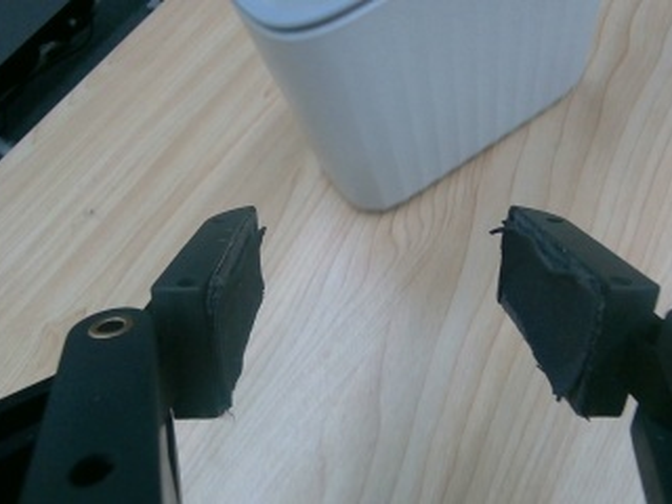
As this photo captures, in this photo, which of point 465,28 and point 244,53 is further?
point 244,53

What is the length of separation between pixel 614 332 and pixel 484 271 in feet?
0.430

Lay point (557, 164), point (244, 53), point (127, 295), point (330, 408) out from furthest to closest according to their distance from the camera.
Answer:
point (244, 53)
point (127, 295)
point (557, 164)
point (330, 408)

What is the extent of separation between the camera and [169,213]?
0.281 m

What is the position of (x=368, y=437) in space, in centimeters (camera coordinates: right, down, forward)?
(1.3, 7.6, 18.5)

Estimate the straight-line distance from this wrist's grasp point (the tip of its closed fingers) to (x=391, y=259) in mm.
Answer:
110

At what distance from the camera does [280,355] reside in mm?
214

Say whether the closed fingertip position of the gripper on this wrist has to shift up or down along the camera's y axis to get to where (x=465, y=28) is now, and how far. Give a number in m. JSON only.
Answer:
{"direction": "up", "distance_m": 0.088}

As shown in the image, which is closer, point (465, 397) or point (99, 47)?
point (465, 397)

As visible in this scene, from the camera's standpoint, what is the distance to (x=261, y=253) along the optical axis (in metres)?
0.245

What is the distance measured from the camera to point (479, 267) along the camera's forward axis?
205 mm

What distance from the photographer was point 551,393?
17.3cm

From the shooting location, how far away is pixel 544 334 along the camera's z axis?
91 millimetres

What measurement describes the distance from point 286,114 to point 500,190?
0.144 m

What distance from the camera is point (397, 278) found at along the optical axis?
215mm

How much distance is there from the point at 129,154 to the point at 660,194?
12.40 inches

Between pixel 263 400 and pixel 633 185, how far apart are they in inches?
7.63

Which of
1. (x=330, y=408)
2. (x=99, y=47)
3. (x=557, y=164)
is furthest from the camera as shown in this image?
(x=99, y=47)

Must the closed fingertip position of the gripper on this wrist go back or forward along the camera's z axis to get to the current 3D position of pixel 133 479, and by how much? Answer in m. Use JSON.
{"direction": "back", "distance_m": 0.062}

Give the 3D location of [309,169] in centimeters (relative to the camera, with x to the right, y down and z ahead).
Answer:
(-1.5, -4.8, 26.4)

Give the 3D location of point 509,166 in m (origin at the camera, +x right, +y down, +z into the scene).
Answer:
(0.087, -0.043, 0.225)

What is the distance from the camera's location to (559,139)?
224mm

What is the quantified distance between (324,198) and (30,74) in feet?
6.404

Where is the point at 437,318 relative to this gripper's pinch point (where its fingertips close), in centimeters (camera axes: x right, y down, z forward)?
(3.1, 2.7, 8.9)

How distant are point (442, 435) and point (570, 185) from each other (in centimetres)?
12.9

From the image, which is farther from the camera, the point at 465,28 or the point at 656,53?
the point at 656,53

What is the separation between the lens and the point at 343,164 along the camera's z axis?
21.2 centimetres
